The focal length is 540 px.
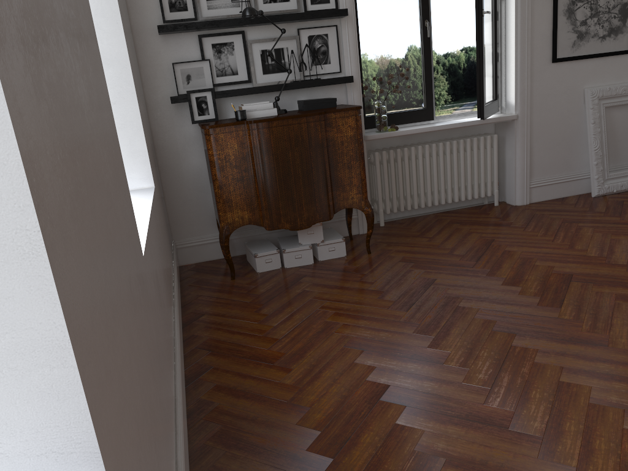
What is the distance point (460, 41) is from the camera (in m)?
8.36

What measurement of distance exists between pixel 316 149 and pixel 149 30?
5.32 feet

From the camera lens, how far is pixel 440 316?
10.8 ft

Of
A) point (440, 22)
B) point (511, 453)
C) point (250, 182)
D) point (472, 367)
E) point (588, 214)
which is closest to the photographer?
point (511, 453)

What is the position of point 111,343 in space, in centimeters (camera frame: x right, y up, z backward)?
(-42, -20, -113)

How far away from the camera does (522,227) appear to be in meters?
4.77

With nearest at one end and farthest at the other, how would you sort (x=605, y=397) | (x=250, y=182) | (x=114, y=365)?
(x=114, y=365)
(x=605, y=397)
(x=250, y=182)

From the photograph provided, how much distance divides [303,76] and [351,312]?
84.2 inches

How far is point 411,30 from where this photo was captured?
5.04m

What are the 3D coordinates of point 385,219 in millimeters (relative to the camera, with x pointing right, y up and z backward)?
(731, 282, -5566)

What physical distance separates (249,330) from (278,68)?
232 centimetres

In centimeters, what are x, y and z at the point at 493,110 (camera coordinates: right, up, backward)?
(172, 131, -520)

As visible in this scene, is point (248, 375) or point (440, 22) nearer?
point (248, 375)

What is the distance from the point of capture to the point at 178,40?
4.32 m

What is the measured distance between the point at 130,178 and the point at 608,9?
4.67 meters

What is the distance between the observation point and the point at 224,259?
484 cm

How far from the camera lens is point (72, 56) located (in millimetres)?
1274

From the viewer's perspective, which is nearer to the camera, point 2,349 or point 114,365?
point 2,349

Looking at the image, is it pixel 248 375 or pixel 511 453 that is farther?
pixel 248 375

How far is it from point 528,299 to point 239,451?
2043 millimetres

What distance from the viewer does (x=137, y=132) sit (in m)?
3.48

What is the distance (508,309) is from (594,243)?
141 centimetres

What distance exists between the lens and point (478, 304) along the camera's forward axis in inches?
133
